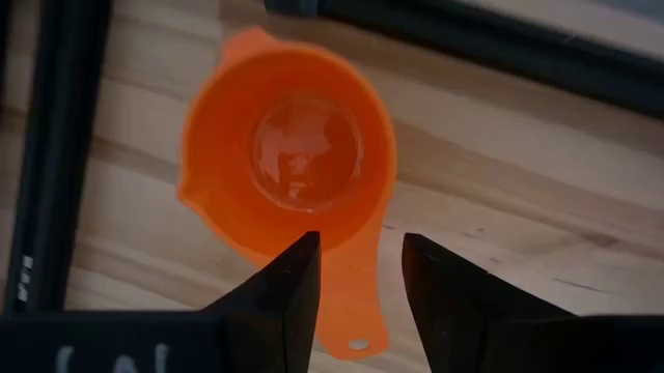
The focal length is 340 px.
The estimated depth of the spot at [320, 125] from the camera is 0.173 m.
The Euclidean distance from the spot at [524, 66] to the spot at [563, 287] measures 0.122 m.
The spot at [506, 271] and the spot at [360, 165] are 0.101 m apart.
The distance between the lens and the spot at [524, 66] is 0.153 m.
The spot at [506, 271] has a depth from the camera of 0.185 m.
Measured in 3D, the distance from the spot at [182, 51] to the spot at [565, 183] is 0.211 m.
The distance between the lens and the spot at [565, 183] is 0.174 m.
